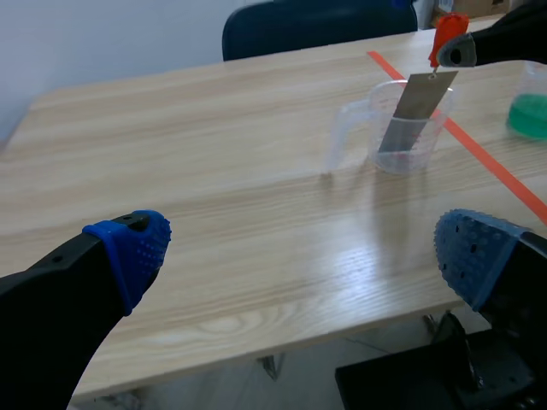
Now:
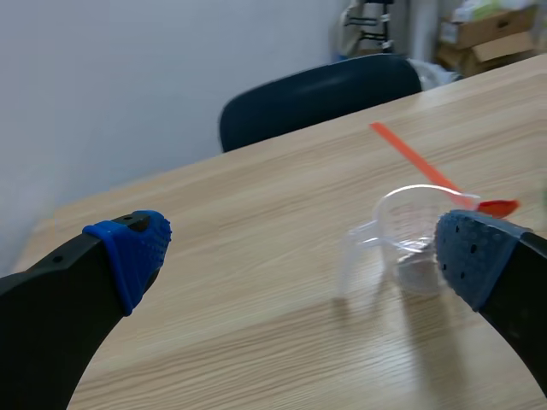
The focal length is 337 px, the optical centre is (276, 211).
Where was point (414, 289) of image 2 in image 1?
[389, 168]
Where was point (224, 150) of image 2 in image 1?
[225, 59]
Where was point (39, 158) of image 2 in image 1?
[39, 35]
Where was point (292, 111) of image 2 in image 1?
[295, 31]
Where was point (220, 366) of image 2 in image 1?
[220, 212]
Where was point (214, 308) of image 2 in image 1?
[215, 174]
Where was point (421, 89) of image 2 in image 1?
[417, 29]
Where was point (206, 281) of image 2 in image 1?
[207, 155]
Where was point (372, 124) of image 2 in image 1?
[368, 52]
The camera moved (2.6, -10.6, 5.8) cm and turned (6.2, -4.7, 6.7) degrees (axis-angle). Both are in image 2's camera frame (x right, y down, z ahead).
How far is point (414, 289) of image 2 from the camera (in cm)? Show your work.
Same point in image 1: (389, 168)
Lens distortion: small
Corrected for the turn = (389, 168) rotated by (-6.2, 4.7, -6.7) degrees = (415, 189)
Disparity in y = 189 - 289 = -100 px
Pixels from centre = 189 - 211 = -22 px
Depth = (focal length · move down - pixels from centre · move ahead) / disparity = (337 · (-10.6) - (-22) · 5.8) / (-100) = (-3572.2 - (-127.6)) / (-100) = -3444.6 / (-100) = 34.4 cm
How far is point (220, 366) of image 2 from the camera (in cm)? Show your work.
Same point in image 1: (220, 212)
Lens distortion: small
Corrected for the turn = (220, 212) rotated by (-6.2, 4.7, -6.7) degrees = (250, 253)
Disparity in y = 253 - 366 = -113 px
Pixels from centre = 253 - 211 = 42 px
Depth = (focal length · move down - pixels from centre · move ahead) / disparity = (337 · (-10.6) - 42 · 5.8) / (-113) = (-3572.2 - 243.6) / (-113) = -3815.8 / (-113) = 33.8 cm
